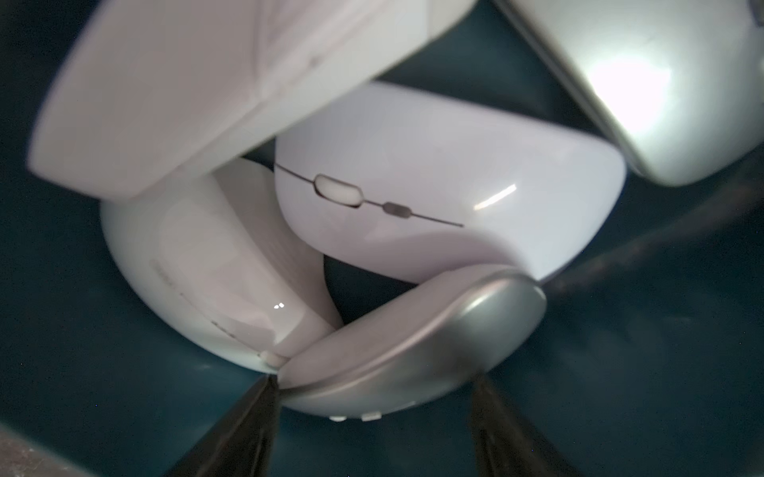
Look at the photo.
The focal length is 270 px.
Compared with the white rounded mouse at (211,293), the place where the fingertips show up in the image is lower.
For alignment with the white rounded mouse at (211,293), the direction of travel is left.
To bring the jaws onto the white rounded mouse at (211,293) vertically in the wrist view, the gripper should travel 3 centimeters up.
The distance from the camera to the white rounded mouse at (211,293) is 9 centimeters.
